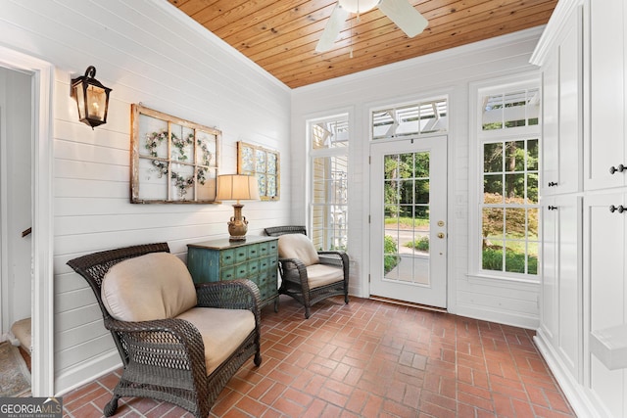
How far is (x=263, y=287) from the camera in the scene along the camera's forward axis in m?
2.95

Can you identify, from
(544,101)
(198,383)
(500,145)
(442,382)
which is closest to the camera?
(198,383)

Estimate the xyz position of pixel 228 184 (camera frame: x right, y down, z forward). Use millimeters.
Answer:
(-874, -253, 2730)

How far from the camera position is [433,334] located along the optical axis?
265 centimetres

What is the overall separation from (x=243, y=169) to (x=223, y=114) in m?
0.67

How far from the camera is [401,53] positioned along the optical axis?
10.6ft

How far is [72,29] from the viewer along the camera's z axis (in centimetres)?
184

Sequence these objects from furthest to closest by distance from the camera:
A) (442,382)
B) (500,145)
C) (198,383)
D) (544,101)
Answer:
(500,145) → (544,101) → (442,382) → (198,383)

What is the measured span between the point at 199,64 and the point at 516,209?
12.4ft

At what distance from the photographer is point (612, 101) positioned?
137 centimetres

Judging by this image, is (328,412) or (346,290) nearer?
(328,412)

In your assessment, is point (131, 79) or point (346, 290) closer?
point (131, 79)

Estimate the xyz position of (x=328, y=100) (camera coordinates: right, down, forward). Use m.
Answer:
(0.23, -1.63, 3.97)

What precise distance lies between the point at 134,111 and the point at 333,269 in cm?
266

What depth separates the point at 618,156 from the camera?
1.31 meters

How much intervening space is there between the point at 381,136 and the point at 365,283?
2042mm

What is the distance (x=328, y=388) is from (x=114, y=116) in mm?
2585

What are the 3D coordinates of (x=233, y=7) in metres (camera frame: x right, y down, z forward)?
(-0.73, -1.85, 2.42)

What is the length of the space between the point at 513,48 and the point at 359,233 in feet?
8.95

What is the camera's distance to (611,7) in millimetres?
1363

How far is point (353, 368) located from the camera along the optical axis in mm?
2090

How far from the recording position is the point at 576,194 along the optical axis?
1716mm

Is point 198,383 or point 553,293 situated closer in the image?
point 198,383
